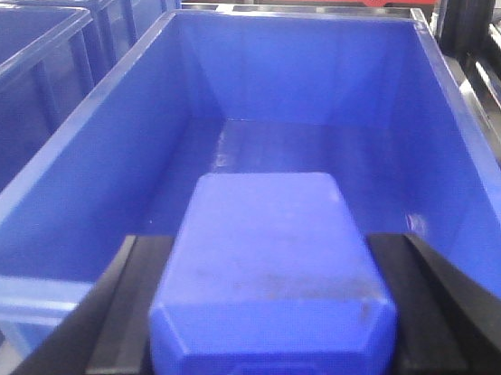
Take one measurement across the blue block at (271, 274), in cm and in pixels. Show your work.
Actual size ~ 3.7 cm
Opposite edges: (164, 274), (378, 274)
Apparent size = 378 - 164 = 214 px
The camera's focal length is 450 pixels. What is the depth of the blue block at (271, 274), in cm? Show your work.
Depth = focal length * actual size / apparent size = 450 * 3.7 / 214 = 7.8 cm
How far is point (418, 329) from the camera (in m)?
0.099
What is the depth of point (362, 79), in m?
0.667
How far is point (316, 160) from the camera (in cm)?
62.5
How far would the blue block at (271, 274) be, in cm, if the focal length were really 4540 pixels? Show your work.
Depth = focal length * actual size / apparent size = 4540 * 3.7 / 214 = 78.5 cm
